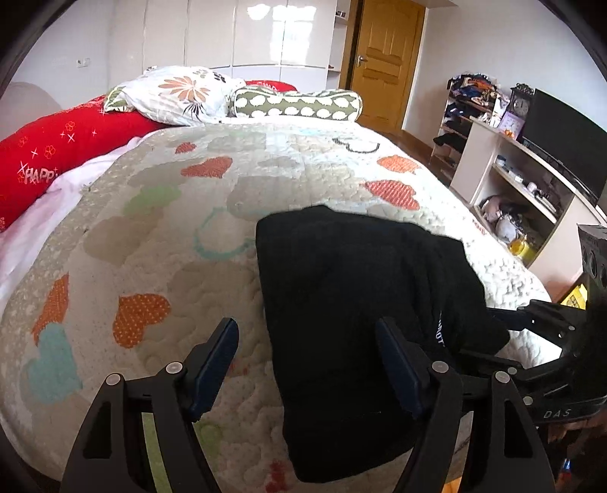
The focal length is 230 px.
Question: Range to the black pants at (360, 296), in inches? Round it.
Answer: 6 inches.

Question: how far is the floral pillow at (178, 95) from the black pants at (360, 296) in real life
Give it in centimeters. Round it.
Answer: 81 centimeters.

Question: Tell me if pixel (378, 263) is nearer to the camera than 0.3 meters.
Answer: Yes.

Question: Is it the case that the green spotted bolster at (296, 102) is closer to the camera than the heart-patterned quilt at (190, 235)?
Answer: No.

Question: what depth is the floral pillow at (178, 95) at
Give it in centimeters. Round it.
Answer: 53 centimeters.

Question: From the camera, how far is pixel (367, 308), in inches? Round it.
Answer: 5 inches.

